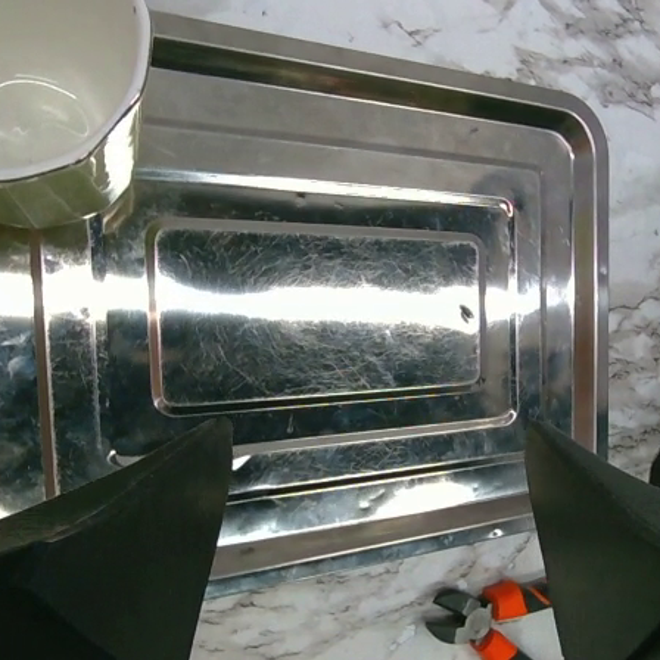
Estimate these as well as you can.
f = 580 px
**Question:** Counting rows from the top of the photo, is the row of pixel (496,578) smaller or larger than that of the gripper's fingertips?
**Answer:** larger

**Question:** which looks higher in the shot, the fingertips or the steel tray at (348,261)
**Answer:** the steel tray at (348,261)

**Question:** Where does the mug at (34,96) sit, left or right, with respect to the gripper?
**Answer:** left

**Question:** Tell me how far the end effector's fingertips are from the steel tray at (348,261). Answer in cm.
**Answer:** roughly 16.5 cm

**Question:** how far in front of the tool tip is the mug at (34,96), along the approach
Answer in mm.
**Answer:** roughly 144 mm

